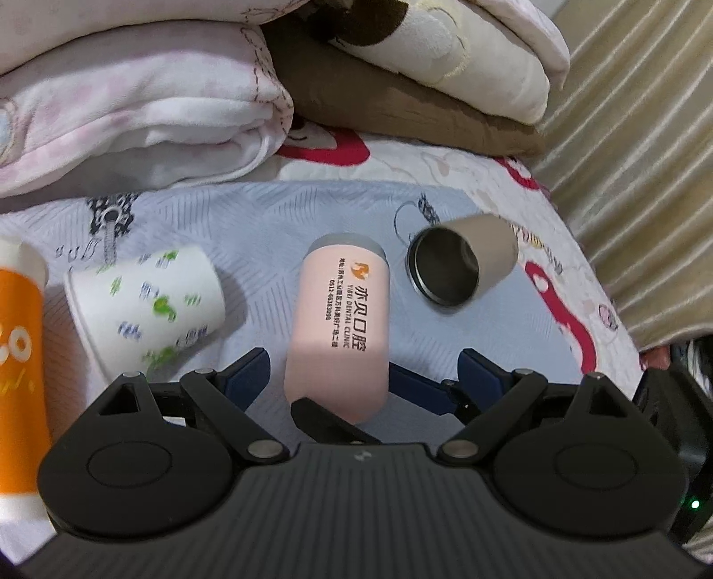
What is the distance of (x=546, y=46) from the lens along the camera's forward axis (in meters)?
0.429

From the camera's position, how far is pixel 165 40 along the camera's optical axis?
0.517 ft

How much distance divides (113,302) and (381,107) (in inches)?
15.75

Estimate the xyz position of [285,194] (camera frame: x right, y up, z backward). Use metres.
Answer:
(-0.066, 0.071, -0.279)

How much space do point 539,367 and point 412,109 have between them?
0.384m

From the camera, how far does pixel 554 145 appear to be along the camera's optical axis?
95.9cm

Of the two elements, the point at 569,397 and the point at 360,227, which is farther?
the point at 360,227

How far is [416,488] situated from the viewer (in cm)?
5.0

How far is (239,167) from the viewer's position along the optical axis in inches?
10.44

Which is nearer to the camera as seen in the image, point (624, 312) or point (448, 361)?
point (448, 361)

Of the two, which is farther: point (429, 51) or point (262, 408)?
point (429, 51)

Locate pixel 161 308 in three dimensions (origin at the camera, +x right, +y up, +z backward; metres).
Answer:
(-0.094, -0.016, -0.137)

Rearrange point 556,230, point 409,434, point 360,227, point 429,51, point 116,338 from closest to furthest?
1. point 116,338
2. point 409,434
3. point 360,227
4. point 429,51
5. point 556,230

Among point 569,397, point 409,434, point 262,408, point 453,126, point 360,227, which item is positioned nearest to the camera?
point 569,397

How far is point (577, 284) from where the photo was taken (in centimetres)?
56.4

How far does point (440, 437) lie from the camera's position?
226 mm

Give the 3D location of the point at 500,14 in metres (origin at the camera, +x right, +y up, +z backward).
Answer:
(0.215, 0.404, -0.359)

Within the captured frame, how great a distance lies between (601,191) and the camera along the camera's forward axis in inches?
32.06

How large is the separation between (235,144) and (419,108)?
0.306 metres

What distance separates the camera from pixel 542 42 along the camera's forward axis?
0.422 metres

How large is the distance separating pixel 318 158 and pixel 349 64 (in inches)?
5.23

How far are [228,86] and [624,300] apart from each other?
3.354 feet

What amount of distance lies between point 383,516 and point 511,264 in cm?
29.7
